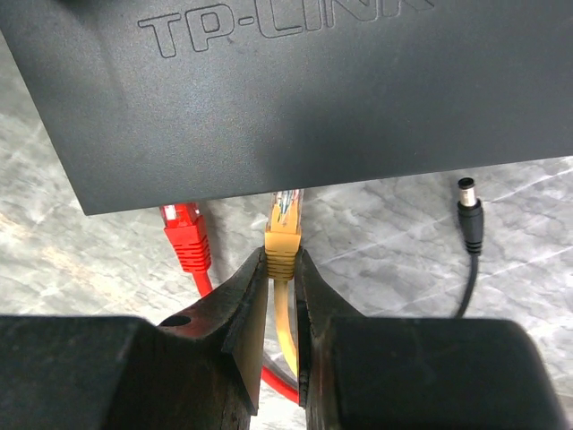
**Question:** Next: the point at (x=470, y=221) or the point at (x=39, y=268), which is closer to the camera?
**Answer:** Comparing how far the point at (x=470, y=221) and the point at (x=39, y=268) are from the camera, the nearer is the point at (x=470, y=221).

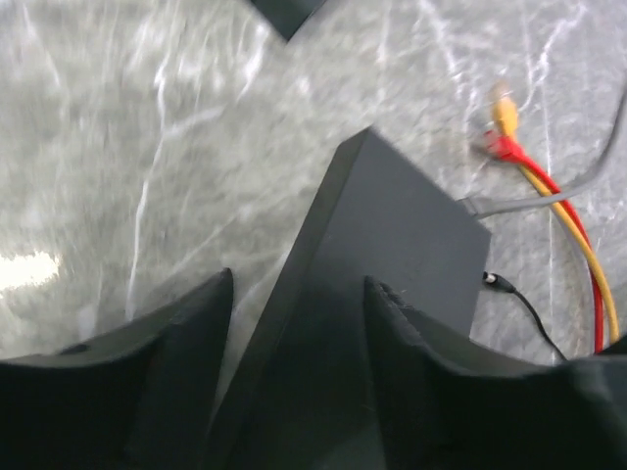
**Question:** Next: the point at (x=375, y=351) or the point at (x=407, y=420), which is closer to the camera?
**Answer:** Comparing how far the point at (x=375, y=351) and the point at (x=407, y=420) are from the camera, the nearer is the point at (x=407, y=420).

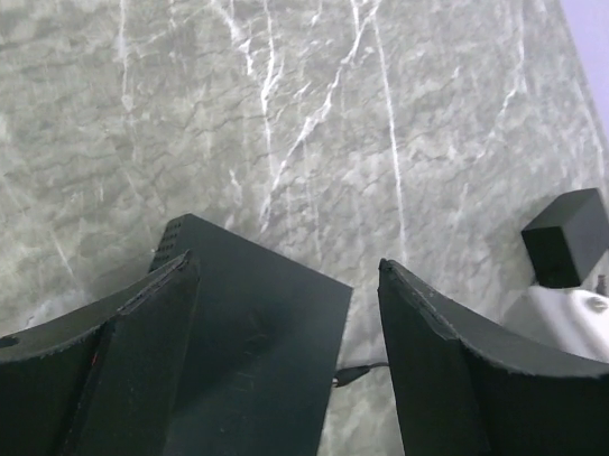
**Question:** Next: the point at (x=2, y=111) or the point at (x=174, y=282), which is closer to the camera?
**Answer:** Comparing how far the point at (x=2, y=111) and the point at (x=174, y=282) are from the camera, the nearer is the point at (x=174, y=282).

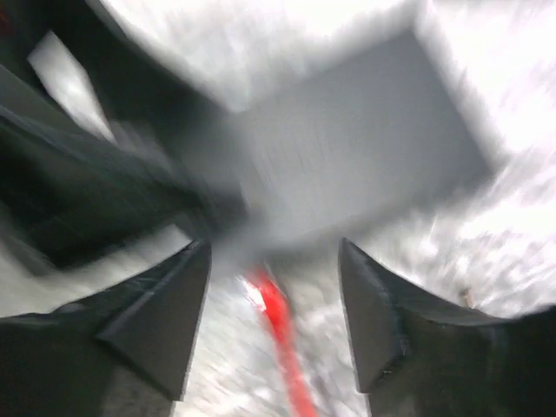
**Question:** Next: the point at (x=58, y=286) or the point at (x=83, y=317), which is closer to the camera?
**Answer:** Comparing how far the point at (x=58, y=286) and the point at (x=83, y=317) are from the camera, the nearer is the point at (x=83, y=317).

